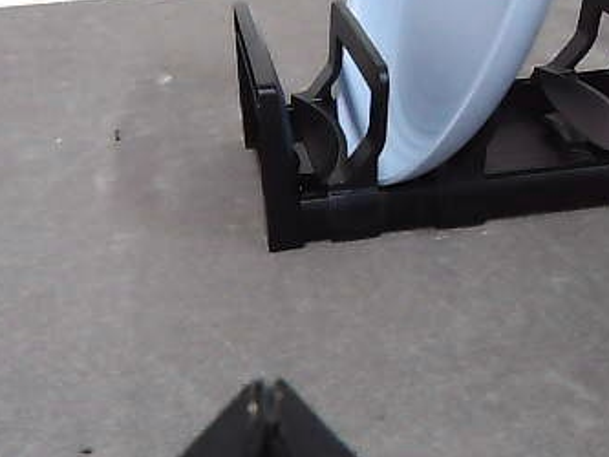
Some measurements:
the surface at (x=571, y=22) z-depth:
600 mm.
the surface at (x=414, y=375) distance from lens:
302 mm.
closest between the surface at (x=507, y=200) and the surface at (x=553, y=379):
The surface at (x=553, y=379).
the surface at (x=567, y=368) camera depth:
304 mm.
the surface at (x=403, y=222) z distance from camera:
379 mm.
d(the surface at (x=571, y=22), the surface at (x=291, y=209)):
333 mm.
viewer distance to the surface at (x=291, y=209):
365 mm.
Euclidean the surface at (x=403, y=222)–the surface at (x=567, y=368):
105 mm.
